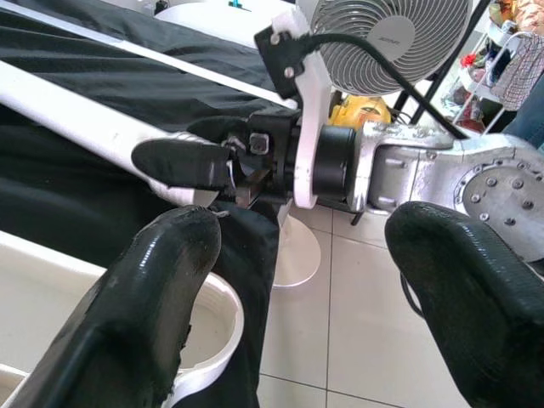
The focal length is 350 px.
Is the spot at pixel x=101, y=113 farther from the camera than the spot at pixel x=375, y=83? True or false?

false

When you look at this picture and think about how far things are from the camera, which would you say is nearer, the spot at pixel x=434, y=172 or the spot at pixel x=256, y=71?

the spot at pixel x=434, y=172

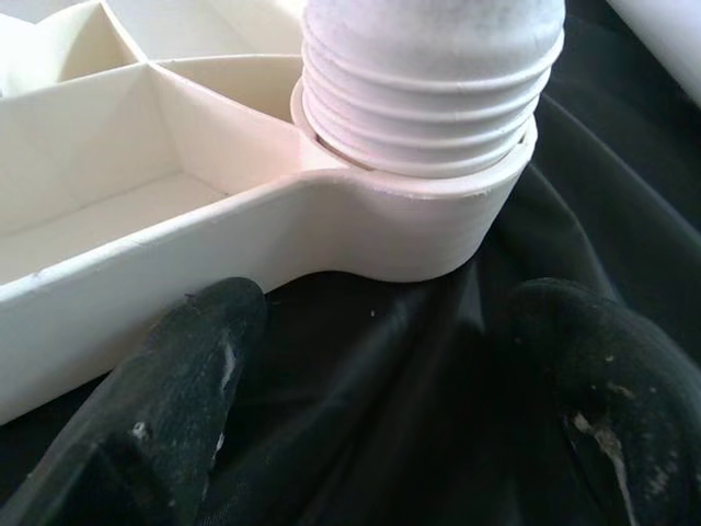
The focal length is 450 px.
Is the spot at pixel x=98, y=213 farther from the camera than the spot at pixel x=387, y=220? True or false?

true

When you look at this picture and think about how far things are from the camera, which would you say is nearer, the spot at pixel x=318, y=407 or the spot at pixel x=458, y=96?

the spot at pixel x=458, y=96

